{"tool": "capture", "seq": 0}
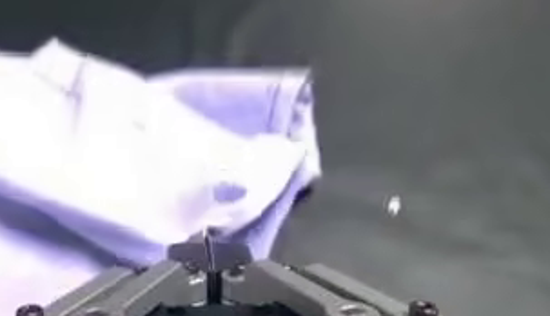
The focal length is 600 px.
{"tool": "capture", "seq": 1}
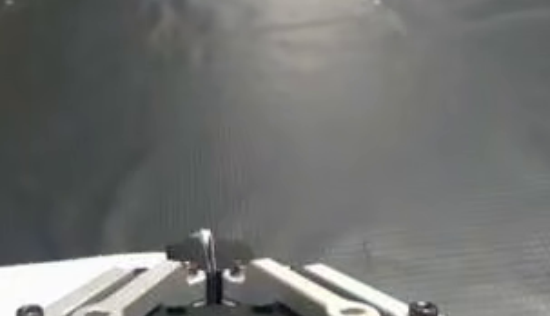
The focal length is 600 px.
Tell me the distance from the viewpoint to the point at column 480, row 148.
around 0.29 metres
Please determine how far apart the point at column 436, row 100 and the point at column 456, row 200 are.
around 0.07 metres
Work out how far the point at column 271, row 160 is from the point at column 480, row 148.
around 0.09 metres
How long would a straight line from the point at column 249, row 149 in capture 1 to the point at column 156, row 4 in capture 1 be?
around 0.18 metres
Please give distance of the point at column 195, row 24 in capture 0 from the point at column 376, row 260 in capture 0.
around 0.17 metres
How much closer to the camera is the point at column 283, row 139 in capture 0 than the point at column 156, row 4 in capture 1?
0.15 metres
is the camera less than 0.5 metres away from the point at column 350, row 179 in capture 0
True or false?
true
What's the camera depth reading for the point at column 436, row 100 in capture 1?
around 0.32 metres
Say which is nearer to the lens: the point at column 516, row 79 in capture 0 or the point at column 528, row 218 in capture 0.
the point at column 528, row 218 in capture 0
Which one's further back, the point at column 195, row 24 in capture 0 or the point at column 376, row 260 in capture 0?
the point at column 195, row 24 in capture 0
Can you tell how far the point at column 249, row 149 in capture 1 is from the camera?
around 0.30 metres
